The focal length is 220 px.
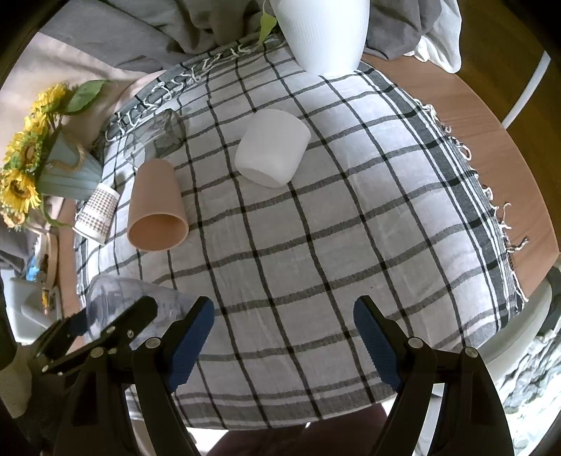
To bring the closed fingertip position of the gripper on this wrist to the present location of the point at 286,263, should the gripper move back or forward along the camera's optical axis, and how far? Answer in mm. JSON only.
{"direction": "forward", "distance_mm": 91}

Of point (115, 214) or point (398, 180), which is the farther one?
point (115, 214)

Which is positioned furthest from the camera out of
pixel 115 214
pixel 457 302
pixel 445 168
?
pixel 115 214

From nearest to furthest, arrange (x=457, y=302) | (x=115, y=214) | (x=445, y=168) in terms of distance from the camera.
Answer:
(x=457, y=302) < (x=445, y=168) < (x=115, y=214)

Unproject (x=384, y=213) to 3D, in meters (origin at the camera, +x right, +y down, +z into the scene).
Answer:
(0.106, -0.029, 0.209)

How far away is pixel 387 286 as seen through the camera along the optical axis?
19.3cm

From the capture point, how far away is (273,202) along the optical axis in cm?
23.7

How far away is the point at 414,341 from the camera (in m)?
0.07

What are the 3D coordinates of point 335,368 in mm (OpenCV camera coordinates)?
(52, 129, 187)

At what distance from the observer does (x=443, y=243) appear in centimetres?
18.7

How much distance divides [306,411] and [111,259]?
367 millimetres

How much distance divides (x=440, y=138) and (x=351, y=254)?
0.665 feet

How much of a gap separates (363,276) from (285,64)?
37.1cm

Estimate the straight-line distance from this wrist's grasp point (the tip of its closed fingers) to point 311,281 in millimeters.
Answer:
86

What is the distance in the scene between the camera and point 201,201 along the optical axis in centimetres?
25.9

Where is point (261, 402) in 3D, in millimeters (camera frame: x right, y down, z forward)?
(-25, 180, 192)

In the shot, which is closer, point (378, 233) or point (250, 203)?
point (378, 233)

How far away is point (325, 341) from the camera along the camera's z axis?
0.640ft

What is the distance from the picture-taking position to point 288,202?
0.23 meters

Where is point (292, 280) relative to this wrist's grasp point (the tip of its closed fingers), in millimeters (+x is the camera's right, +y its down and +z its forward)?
(8, 3, 86)

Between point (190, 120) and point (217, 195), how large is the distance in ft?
0.57

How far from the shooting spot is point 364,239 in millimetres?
208

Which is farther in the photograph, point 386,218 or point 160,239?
point 160,239

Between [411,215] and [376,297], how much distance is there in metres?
0.09

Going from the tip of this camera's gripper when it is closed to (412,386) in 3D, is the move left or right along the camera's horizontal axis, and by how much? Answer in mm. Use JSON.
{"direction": "right", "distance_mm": 42}

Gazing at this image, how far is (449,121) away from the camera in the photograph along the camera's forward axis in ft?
0.71

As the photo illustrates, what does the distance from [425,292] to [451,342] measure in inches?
2.83
